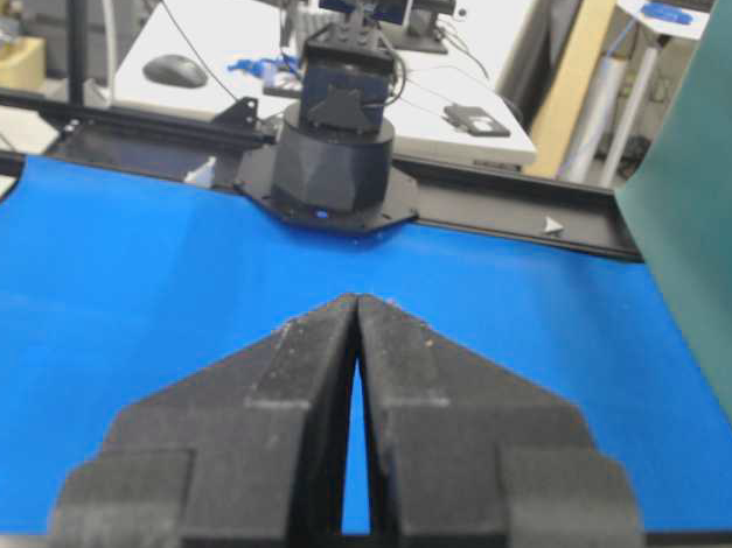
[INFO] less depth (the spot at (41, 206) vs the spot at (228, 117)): spot at (41, 206)
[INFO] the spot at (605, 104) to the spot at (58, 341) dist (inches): 107
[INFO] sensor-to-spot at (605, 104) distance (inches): 115
